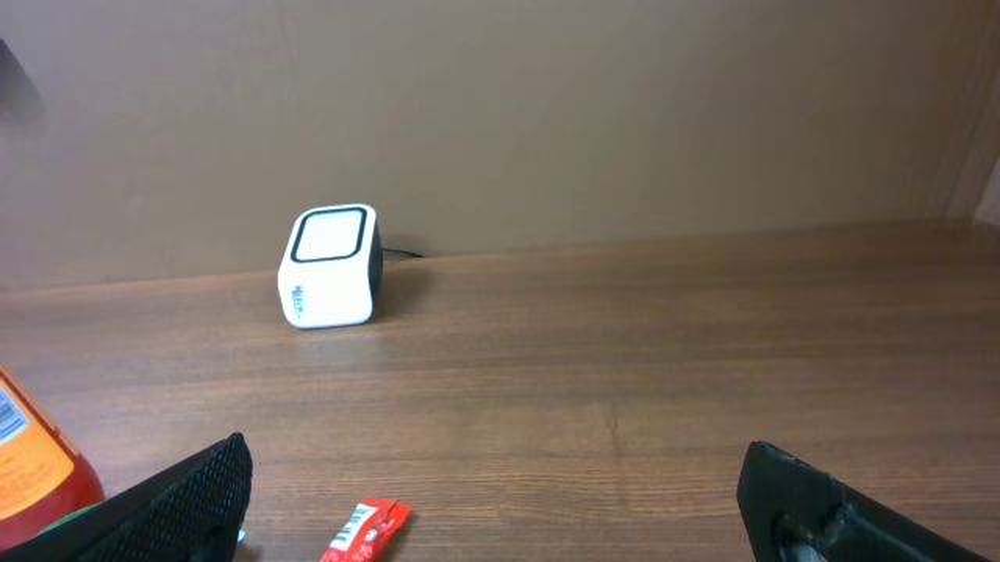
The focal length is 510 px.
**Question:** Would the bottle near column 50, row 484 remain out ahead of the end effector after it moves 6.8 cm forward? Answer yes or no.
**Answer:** yes

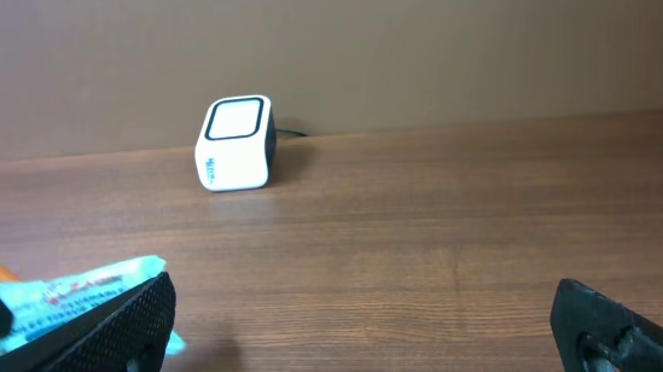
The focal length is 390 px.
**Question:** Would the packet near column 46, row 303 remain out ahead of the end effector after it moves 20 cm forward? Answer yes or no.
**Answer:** no

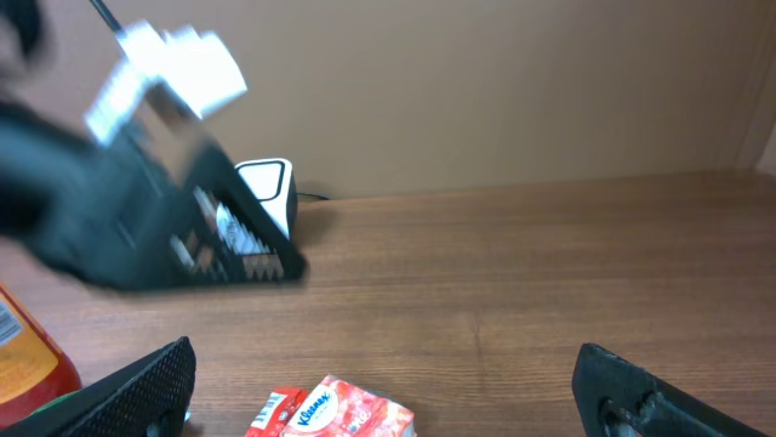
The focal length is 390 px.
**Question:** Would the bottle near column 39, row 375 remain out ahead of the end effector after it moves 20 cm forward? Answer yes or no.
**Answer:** no

